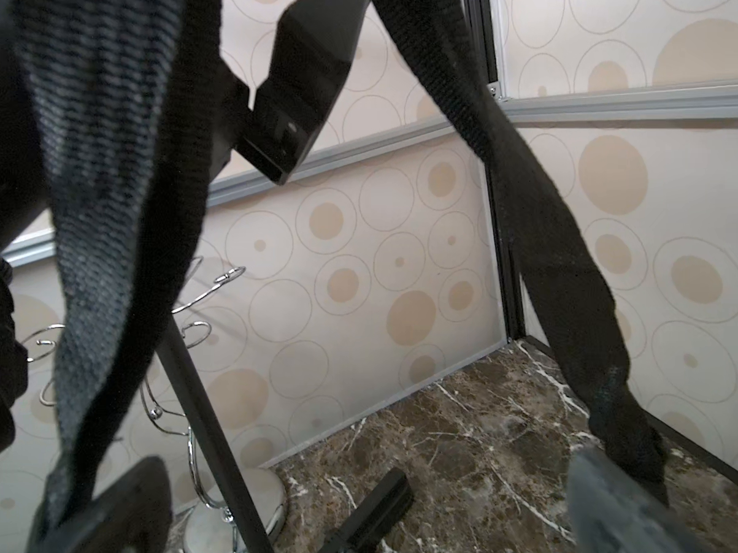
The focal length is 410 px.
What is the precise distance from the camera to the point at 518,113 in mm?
631

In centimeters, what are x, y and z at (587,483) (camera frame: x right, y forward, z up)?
(4.6, 9.0, -4.0)

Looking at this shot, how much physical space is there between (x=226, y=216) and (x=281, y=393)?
1.005ft

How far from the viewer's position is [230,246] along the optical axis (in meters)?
0.625

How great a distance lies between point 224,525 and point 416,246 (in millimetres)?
495

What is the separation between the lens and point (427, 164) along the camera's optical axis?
708 millimetres

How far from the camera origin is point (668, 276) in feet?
1.756

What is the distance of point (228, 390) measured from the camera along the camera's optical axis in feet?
2.287

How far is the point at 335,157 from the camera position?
622mm

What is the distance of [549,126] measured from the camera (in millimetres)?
614

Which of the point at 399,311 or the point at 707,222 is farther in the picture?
the point at 399,311

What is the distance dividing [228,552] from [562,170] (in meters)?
0.689

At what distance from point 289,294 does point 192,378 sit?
0.331m

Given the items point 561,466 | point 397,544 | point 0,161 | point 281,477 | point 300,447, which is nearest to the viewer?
point 0,161

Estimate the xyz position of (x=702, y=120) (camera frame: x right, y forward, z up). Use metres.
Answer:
(0.356, 0.426, 0.157)

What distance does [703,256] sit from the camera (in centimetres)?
48.4

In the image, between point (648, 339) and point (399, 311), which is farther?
point (399, 311)
